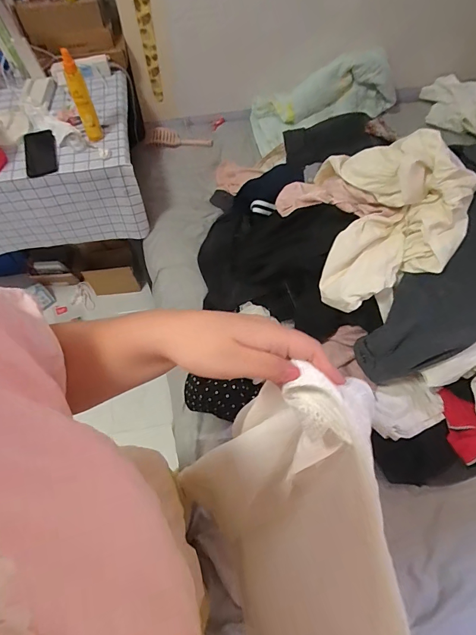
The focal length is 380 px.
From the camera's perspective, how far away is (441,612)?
72.6cm

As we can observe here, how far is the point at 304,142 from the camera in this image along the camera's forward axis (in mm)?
1010

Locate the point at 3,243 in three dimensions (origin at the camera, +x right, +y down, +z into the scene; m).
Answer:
(-0.710, -0.225, 1.099)

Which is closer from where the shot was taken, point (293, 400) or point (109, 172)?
point (293, 400)

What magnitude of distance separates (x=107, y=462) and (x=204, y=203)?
1122 mm

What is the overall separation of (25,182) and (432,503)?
119.9cm

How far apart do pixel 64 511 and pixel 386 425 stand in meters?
0.695

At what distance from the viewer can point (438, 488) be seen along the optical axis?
2.744 ft

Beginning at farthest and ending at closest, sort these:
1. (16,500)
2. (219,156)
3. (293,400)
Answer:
(219,156) > (293,400) > (16,500)

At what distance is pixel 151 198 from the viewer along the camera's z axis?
4.218 feet

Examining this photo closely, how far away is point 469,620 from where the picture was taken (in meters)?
0.723

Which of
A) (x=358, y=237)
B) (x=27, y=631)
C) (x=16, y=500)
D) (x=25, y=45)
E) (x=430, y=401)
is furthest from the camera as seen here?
(x=25, y=45)

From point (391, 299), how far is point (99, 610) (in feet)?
2.312

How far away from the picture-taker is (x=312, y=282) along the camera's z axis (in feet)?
2.580

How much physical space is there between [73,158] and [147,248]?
32.9cm

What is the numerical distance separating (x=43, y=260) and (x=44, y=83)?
0.595 m

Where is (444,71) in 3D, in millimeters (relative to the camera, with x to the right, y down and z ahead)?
(736, -882, 1362)

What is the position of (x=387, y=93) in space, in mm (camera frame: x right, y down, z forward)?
(492, -740, 1247)

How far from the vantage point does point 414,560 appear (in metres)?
0.752

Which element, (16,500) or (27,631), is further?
(16,500)

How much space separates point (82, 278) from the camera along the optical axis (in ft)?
4.808

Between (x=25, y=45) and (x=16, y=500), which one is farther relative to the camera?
(x=25, y=45)

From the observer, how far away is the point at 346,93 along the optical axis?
4.039 ft
